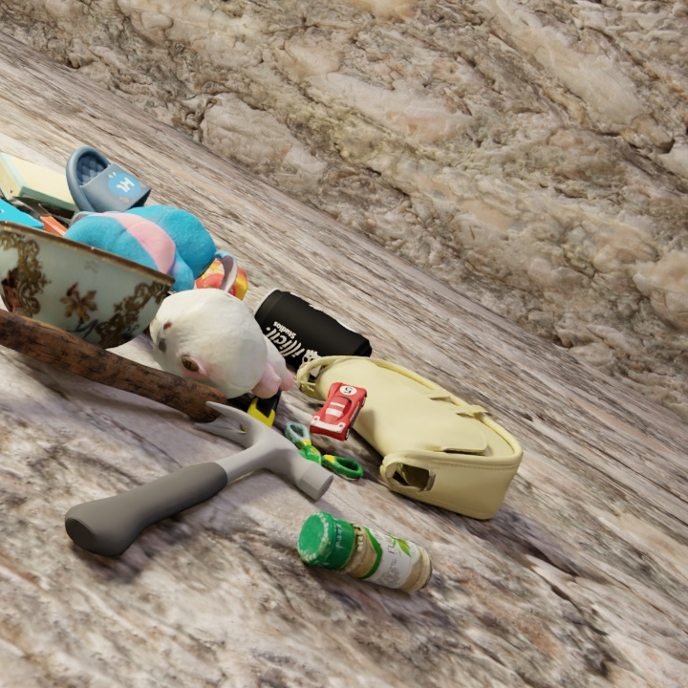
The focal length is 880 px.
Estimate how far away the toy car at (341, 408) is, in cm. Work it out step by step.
Opposite edges: (350, 384), (325, 435)
Physical size ~ 5.9 cm
Size in the image = sqrt((350 - 325)**2 + (435 - 384)**2) = 57 px
Distance from the camera = focal length * physical size / size in the image = 880 * 5.9 / 57 = 91.1 cm
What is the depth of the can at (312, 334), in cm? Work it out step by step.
Opposite edges: (268, 293), (369, 356)
Physical size ~ 15.2 cm
Size in the image = sqrt((369 - 268)**2 + (356 - 293)**2) = 119 px
Distance from the camera = focal length * physical size / size in the image = 880 * 15.2 / 119 = 112.4 cm
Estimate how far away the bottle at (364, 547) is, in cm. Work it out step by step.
Opposite edges: (299, 534), (431, 572)
Physical size ~ 10.6 cm
Size in the image = sqrt((431 - 299)**2 + (572 - 534)**2) = 137 px
Distance from the camera = focal length * physical size / size in the image = 880 * 10.6 / 137 = 68.1 cm
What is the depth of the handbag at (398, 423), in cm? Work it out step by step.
Opposite edges: (296, 376), (511, 483)
Physical size ~ 26.8 cm
Size in the image = sqrt((511 - 296)**2 + (483 - 376)**2) = 240 px
Distance from the camera = focal length * physical size / size in the image = 880 * 26.8 / 240 = 98.3 cm
